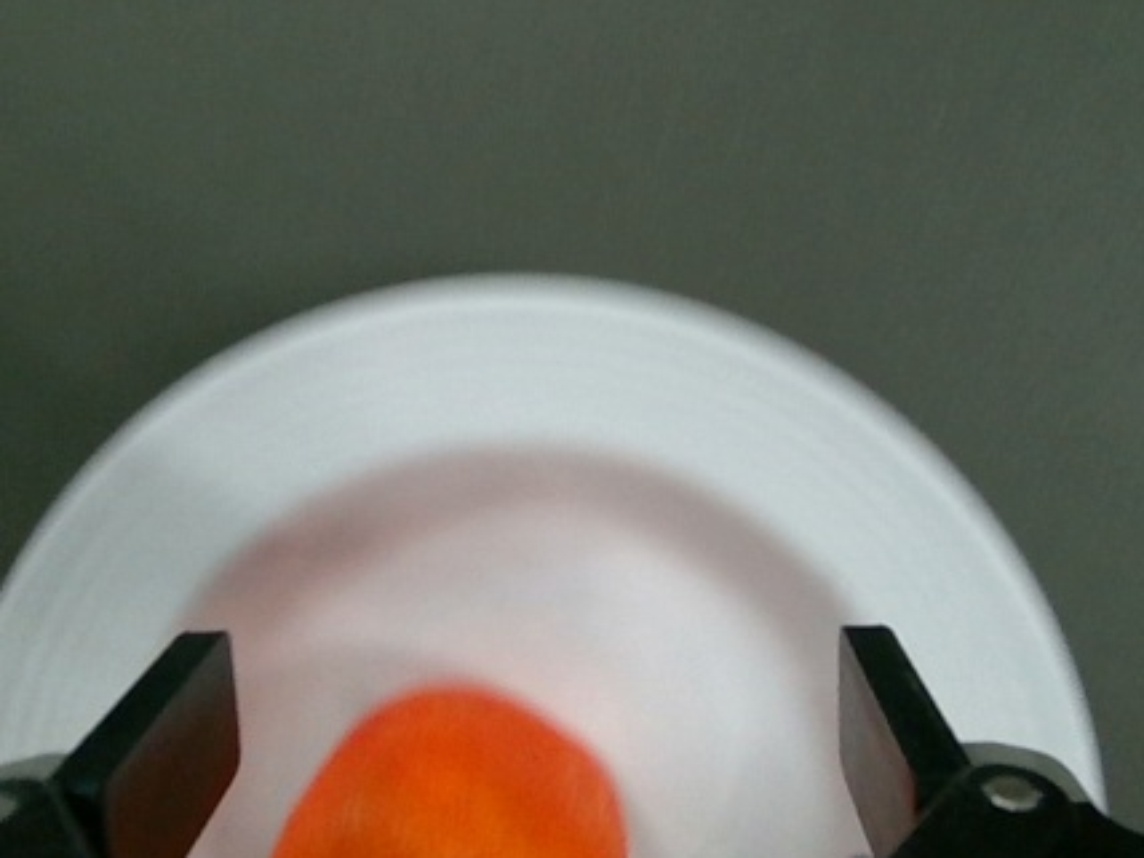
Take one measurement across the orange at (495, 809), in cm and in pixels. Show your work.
Actual span ≈ 6.5 cm
Edges: (295, 809), (621, 809)
Apparent span = 621 - 295 = 326 px
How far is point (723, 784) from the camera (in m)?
0.216
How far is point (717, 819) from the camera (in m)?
0.216
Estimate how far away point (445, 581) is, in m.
0.218
